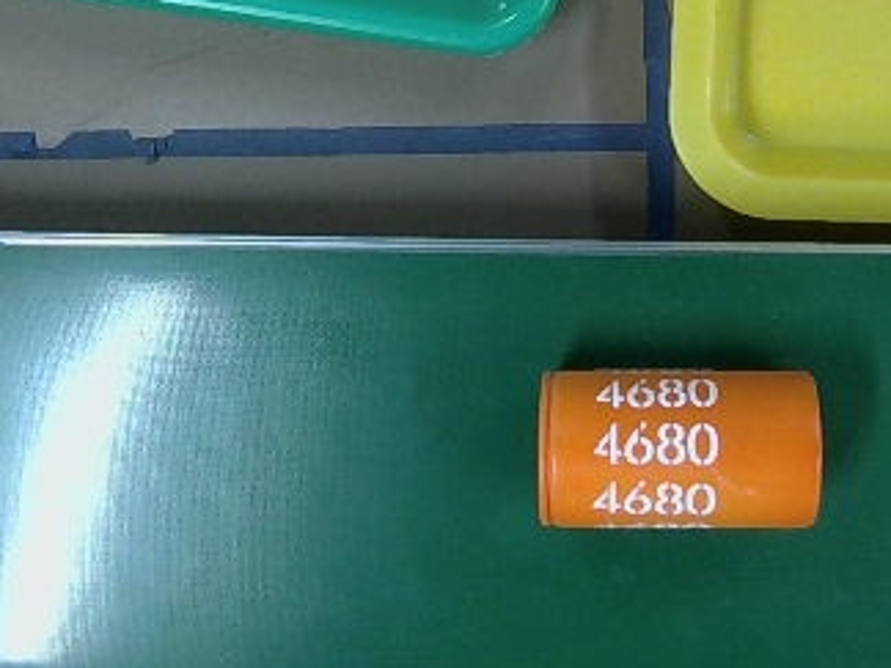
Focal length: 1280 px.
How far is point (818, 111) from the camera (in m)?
0.452
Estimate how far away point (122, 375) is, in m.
0.397
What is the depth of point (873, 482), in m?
0.399
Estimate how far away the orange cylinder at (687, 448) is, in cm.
37.0
